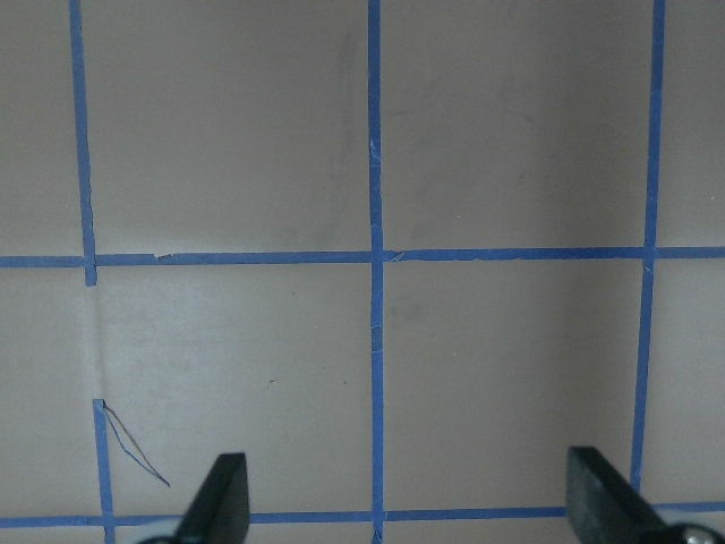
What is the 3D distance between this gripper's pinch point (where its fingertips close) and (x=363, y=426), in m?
0.32

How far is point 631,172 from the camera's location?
1.476 feet

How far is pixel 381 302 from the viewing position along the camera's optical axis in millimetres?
460

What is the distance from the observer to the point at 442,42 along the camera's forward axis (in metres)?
0.43

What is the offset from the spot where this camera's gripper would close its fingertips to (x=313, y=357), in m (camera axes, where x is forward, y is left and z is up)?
(0.305, 0.057, -0.018)

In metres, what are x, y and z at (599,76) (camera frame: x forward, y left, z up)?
(0.440, -0.196, 0.164)

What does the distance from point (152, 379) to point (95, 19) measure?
30.3 cm

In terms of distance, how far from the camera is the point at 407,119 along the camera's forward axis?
1.447 feet

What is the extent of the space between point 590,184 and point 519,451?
246 mm

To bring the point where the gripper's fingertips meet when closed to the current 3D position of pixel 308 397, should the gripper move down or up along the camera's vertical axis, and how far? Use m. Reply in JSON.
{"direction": "down", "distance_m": 0.054}

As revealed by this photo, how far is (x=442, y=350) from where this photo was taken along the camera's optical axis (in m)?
0.47

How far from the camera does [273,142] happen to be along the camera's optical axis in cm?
44.1

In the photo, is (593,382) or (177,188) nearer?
(177,188)

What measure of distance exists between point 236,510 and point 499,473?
1.317ft

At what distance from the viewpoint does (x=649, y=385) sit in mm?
474

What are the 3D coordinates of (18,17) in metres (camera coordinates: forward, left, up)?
(0.424, 0.282, 0.207)

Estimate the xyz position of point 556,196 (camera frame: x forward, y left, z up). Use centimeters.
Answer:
(45.1, -16.4, 6.5)

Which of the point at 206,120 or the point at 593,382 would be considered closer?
the point at 206,120

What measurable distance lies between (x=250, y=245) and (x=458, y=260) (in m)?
0.18

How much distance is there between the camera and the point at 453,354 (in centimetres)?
46.7

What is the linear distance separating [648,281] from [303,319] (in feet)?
1.00

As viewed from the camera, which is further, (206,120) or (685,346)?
(685,346)

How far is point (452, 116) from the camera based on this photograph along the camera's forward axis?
441 millimetres

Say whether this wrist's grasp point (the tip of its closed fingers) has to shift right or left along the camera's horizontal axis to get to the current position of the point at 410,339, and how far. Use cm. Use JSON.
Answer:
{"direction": "right", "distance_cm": 2.9}

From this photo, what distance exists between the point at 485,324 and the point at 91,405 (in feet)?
1.17
